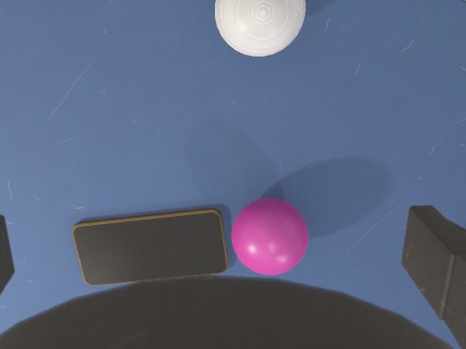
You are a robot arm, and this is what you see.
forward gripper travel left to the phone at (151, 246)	293 mm
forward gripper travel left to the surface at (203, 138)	300 mm
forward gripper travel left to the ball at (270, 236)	235 mm
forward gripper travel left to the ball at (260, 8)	233 mm
